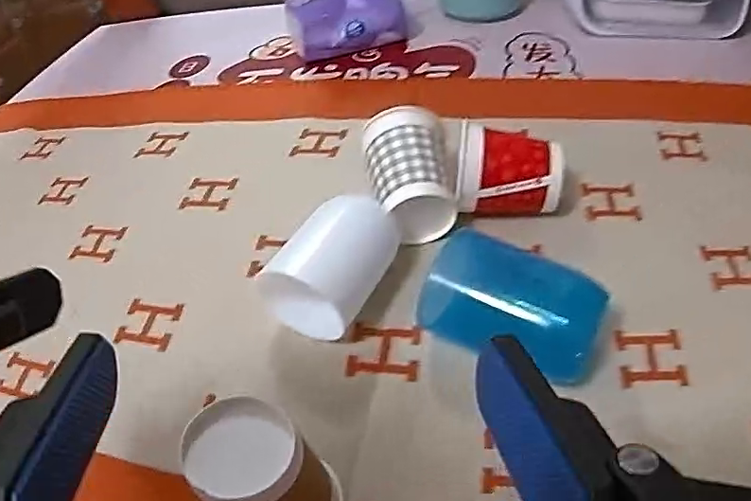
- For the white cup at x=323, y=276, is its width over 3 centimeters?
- Yes
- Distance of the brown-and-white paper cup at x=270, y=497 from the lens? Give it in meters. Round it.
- Roughly 0.22 meters.
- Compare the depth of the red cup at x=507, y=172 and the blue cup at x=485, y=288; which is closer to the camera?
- The blue cup, by the look of it.
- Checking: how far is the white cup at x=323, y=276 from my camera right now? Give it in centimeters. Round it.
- 35 centimeters.
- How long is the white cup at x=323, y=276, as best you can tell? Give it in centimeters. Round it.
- I make the white cup at x=323, y=276 about 10 centimeters.
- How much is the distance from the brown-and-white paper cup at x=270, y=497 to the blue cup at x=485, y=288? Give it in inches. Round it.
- Somewhere around 7 inches.
